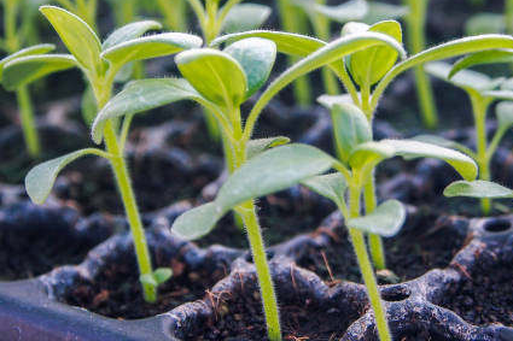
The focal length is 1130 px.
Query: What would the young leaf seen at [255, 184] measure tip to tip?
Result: 0.036 meters
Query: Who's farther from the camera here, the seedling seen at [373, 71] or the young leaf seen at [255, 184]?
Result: the seedling
